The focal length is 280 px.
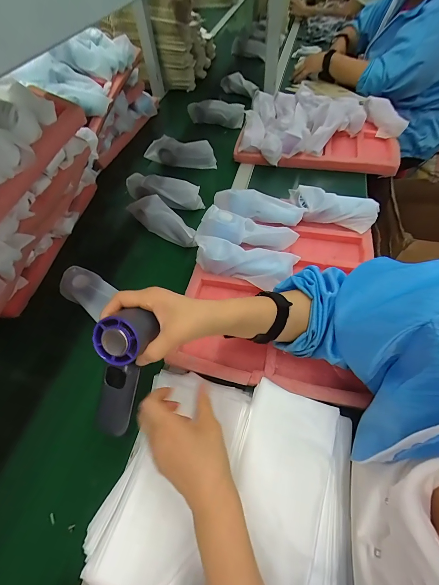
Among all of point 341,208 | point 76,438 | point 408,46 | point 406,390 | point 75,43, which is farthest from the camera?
point 408,46

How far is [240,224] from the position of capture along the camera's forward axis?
545 millimetres

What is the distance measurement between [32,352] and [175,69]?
108.5cm

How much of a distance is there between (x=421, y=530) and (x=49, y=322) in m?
0.732

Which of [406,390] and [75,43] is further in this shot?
[75,43]

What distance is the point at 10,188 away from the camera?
454 millimetres

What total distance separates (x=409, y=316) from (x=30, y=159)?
58.6 cm

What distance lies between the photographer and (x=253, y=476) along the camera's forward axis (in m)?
0.330

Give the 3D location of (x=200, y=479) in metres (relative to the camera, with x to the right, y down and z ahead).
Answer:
(-0.019, 0.186, 0.277)

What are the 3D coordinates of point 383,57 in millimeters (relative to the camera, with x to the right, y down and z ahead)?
(614, -880, 1044)

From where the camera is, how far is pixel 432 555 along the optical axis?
0.187 metres

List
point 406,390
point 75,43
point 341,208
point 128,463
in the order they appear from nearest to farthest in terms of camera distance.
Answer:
1. point 406,390
2. point 128,463
3. point 341,208
4. point 75,43

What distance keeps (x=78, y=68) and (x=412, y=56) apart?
112.4cm

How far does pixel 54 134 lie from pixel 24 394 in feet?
1.808

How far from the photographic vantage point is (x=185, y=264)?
667 mm

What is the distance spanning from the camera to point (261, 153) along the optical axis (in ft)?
2.464

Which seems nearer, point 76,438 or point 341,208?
point 341,208

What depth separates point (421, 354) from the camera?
0.246m

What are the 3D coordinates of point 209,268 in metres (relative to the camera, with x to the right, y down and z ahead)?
(-0.020, -0.045, 0.529)

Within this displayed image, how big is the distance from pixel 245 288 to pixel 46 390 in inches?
20.91

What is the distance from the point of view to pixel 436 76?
40.47 inches

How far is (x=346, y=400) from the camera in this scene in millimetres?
392

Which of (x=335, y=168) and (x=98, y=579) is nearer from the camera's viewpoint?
(x=98, y=579)
